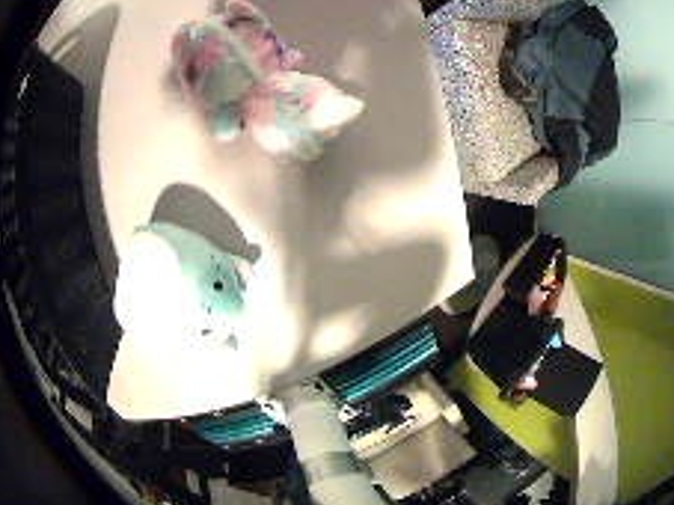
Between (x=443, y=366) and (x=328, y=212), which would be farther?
(x=443, y=366)

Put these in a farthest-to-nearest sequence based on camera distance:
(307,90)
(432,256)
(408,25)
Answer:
(432,256)
(408,25)
(307,90)

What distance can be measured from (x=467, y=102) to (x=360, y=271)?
72.6 centimetres

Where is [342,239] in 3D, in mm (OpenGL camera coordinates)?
(6, 15, -261)

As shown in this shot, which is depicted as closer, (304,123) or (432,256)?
(304,123)

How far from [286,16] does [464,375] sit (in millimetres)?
2344

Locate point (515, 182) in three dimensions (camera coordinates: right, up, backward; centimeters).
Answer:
(64.4, 23.5, -60.9)

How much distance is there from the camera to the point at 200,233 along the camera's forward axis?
8.75 inches

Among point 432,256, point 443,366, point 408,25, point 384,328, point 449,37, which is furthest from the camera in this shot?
point 443,366

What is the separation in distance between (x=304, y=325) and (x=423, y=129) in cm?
29.1

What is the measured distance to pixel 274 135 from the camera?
0.491 ft

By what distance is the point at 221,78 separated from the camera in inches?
4.49

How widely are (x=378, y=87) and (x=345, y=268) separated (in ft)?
0.710

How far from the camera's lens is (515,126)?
1.894ft

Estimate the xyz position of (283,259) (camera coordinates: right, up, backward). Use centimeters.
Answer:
(-5.9, -0.9, -25.4)

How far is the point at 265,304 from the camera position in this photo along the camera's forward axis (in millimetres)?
269

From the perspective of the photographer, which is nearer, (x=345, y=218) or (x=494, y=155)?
(x=345, y=218)

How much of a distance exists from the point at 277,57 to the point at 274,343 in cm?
30.6

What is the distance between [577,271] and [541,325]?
4.059 feet

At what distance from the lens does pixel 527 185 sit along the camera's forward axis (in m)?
0.564

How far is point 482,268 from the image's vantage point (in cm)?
142.3

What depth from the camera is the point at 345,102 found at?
0.457 ft

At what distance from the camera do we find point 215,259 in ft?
0.651
